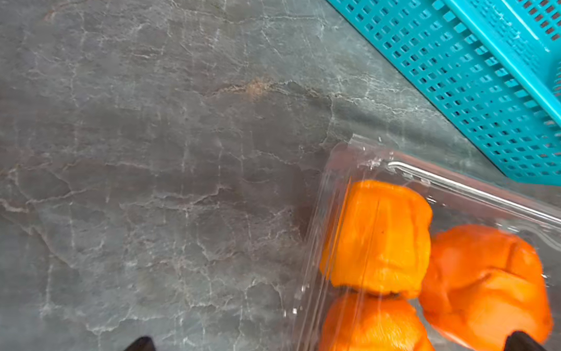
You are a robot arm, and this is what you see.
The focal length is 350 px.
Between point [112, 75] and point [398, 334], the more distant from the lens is point [112, 75].
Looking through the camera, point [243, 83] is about 0.254 m away.
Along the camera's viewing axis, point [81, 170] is 0.213 m out.
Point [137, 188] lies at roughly 0.219 m from the camera.
